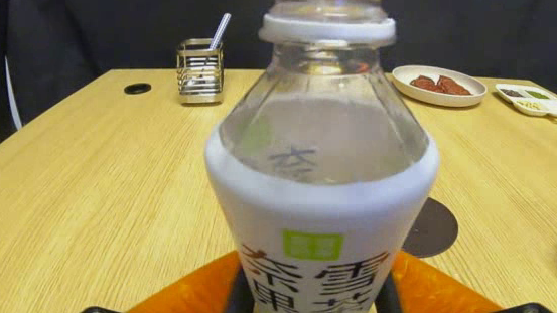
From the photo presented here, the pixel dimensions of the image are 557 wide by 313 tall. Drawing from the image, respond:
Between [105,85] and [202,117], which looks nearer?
[202,117]

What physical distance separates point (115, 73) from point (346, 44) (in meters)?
0.667

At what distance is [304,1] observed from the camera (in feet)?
0.226

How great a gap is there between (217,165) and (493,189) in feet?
1.133

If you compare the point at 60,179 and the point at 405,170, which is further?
the point at 60,179

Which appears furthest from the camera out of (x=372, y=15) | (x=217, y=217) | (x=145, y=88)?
(x=145, y=88)

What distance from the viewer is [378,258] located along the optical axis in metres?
0.087

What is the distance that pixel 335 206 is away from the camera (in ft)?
0.229

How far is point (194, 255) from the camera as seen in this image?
0.817ft

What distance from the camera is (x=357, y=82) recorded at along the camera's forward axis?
0.242 feet

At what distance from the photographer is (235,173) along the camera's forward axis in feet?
0.254

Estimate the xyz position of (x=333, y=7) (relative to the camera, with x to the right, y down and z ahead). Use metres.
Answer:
(0.012, -0.039, 0.068)

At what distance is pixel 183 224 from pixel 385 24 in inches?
10.13

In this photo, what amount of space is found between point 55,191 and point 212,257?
19.7cm

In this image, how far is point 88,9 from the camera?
61.0cm

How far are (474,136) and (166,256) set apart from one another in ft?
1.397

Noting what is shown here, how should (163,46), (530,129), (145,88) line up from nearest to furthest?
(530,129) < (145,88) < (163,46)

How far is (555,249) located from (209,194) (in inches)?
13.67

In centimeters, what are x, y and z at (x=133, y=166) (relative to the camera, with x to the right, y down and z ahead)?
(-16.4, 1.7, 34.8)

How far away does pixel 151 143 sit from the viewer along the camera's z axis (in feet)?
1.281

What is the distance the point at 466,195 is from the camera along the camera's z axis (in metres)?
0.307

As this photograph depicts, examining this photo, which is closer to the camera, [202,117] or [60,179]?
[60,179]

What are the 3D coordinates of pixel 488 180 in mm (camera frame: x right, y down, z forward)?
(239, 40, 327)
